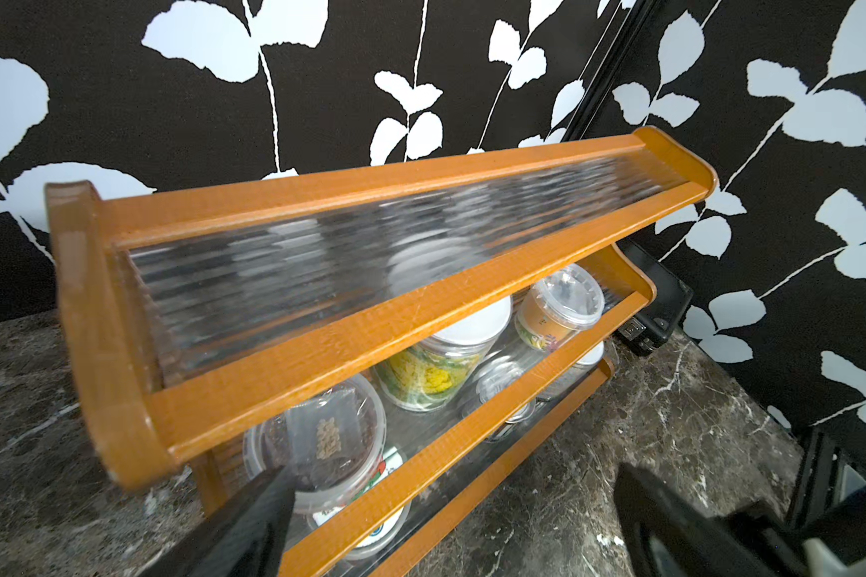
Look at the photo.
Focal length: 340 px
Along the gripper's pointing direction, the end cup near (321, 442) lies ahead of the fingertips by 6 centimetres.
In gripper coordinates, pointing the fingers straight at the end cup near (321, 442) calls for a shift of 7 centimetres left and 6 centimetres down.
